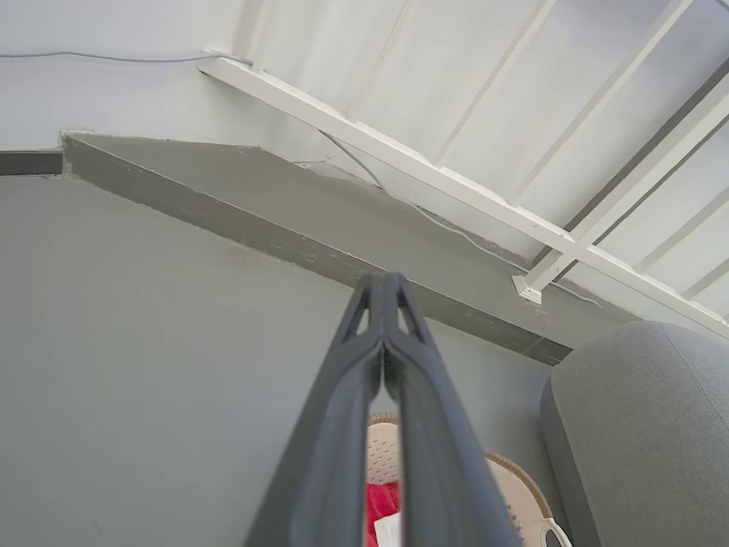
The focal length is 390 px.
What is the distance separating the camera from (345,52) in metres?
0.820

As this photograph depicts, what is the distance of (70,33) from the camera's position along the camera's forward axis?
1.686 ft

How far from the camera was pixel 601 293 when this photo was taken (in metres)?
1.202

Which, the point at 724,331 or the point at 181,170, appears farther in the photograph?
the point at 724,331

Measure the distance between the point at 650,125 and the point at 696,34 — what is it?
20.6 centimetres

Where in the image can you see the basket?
[508, 487]

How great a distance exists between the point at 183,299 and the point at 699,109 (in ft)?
3.260

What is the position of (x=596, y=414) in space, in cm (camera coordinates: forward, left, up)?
(60.1, -35.9, -21.9)

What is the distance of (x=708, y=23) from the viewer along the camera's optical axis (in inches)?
30.69

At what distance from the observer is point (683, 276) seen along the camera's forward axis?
40.06 inches

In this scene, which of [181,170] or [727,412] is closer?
[727,412]

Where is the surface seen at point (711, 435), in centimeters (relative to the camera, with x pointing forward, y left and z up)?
(46.8, -42.9, -20.1)

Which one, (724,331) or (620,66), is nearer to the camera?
(620,66)

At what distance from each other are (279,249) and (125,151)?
31.1cm

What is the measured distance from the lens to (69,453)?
41.0 cm

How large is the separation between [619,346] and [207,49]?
2.770ft

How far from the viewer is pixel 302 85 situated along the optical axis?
2.677 feet

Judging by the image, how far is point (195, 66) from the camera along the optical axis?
65.8 centimetres
